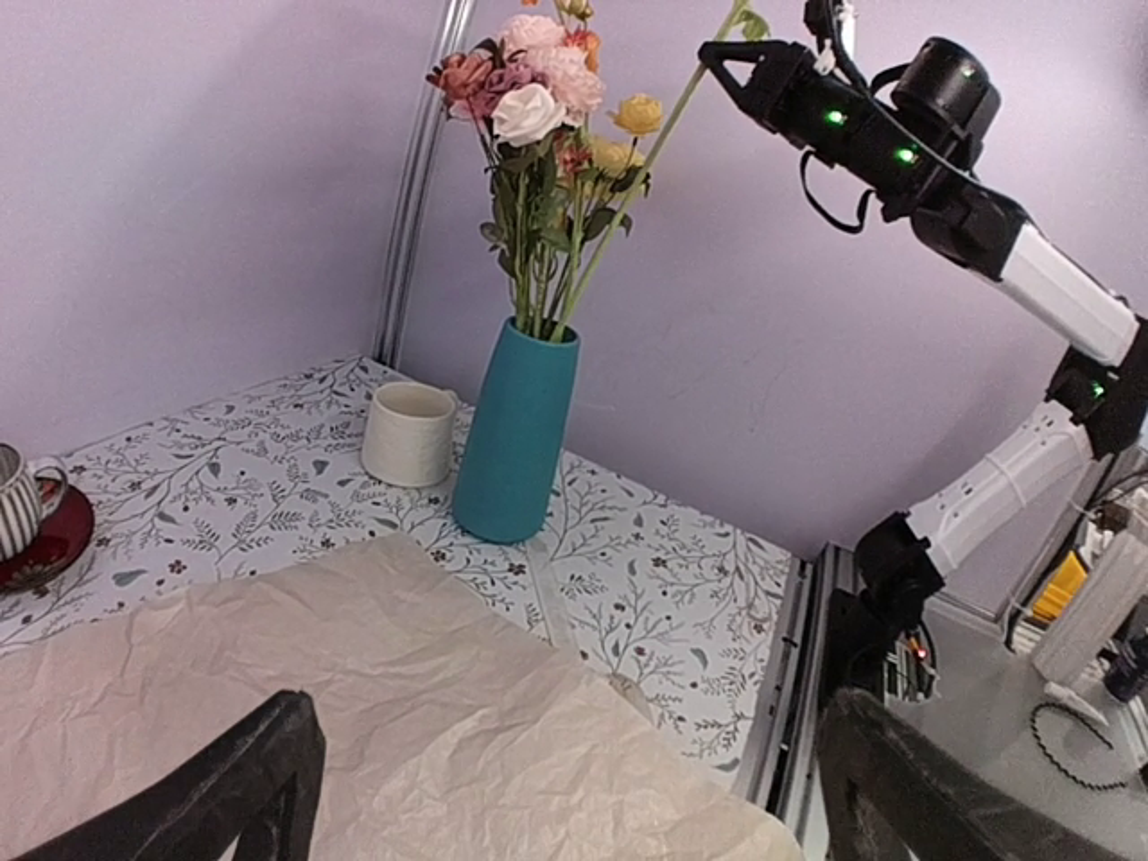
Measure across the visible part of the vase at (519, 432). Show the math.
Real size ≈ 8.3 cm
Endpoints: (474, 422), (561, 443)
Size in the image = √((561 − 474)² + (443 − 422)²) = 89 px
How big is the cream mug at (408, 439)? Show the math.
Real size ≈ 11.8 cm
Endpoints: (403, 487), (414, 383)
Size in the image = √((414 − 403)² + (487 − 383)²) = 105 px
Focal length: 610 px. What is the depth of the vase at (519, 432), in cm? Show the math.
Depth = focal length × real size / size in the image = 610 × 8.3 / 89 = 56.9 cm
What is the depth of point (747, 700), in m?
0.48
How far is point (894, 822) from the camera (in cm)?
6.7
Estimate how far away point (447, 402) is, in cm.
66.9
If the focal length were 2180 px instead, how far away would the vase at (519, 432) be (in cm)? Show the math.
Depth = focal length × real size / size in the image = 2180 × 8.3 / 89 = 203.3 cm
